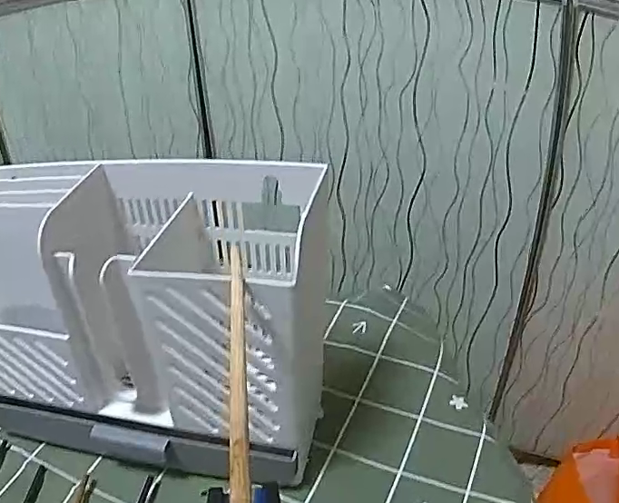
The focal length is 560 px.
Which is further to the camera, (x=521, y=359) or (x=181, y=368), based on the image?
(x=521, y=359)

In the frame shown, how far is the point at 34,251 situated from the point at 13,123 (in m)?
0.723

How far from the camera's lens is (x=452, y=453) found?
35.8 centimetres

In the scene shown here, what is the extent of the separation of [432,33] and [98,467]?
53.3 centimetres

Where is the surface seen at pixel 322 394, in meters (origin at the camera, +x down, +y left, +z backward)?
(0.105, -0.011, -0.405)

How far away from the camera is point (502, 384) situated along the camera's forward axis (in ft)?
2.461

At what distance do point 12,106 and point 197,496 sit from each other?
2.663 ft

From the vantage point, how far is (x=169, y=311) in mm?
268

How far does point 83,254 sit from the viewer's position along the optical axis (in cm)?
27.6

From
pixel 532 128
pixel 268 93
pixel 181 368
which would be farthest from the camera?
pixel 268 93

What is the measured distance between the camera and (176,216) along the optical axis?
30.5 cm

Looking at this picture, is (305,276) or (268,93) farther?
(268,93)

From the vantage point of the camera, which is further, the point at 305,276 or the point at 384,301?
the point at 384,301

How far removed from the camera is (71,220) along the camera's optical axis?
11.46 inches

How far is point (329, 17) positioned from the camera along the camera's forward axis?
24.03 inches

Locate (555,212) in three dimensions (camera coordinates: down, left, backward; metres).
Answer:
(-0.055, -0.283, -0.603)

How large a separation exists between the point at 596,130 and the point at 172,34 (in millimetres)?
524

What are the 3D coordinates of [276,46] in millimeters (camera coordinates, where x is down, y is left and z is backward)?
(-253, 34, -653)

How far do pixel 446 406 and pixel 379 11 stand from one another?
1.401 feet

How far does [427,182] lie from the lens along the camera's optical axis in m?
0.667

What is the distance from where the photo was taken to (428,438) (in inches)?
14.55

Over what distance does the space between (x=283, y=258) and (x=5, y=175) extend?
0.638ft

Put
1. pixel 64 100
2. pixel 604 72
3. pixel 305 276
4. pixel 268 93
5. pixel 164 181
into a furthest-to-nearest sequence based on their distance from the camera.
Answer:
1. pixel 64 100
2. pixel 268 93
3. pixel 604 72
4. pixel 164 181
5. pixel 305 276
